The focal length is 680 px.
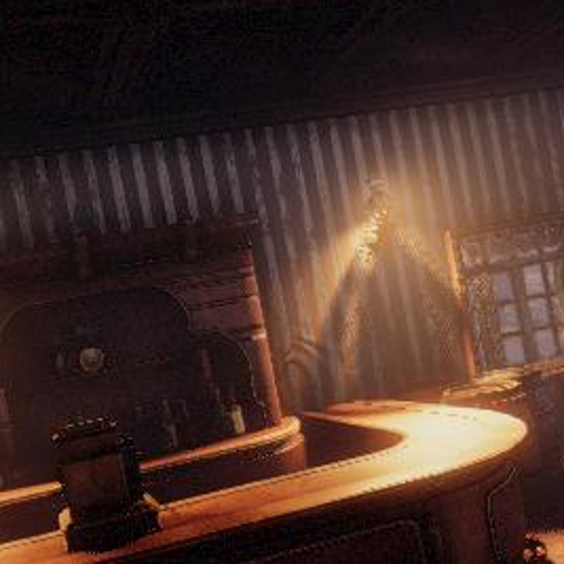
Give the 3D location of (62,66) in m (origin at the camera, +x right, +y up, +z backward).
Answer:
(-1.57, 1.50, -4.72)

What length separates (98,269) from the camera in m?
5.56

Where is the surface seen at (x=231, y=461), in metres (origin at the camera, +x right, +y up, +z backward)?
(-0.43, -1.48, -5.41)

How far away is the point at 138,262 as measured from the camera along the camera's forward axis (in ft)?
18.7

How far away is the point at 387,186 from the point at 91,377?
11.7 feet

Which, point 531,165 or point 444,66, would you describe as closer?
point 444,66

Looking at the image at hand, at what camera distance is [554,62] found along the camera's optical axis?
7.72 m

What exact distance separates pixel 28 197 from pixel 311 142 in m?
2.79

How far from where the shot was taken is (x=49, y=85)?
4.98 meters

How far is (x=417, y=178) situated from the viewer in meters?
7.30

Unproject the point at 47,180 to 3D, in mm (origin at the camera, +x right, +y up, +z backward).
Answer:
(-2125, 895, -5911)

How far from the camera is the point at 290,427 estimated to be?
19.2 ft

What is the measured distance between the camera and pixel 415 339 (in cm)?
709

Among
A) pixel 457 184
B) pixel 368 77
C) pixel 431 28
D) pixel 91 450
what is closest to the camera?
pixel 91 450

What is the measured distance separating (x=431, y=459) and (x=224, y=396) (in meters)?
2.64

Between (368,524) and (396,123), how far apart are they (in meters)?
4.71

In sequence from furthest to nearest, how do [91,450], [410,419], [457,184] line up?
[457,184], [410,419], [91,450]

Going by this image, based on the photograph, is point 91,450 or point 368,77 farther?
point 368,77

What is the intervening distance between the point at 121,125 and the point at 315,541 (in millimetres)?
4181

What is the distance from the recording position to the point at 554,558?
15.6 feet

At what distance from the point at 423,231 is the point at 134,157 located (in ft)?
9.89

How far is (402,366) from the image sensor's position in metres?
7.00
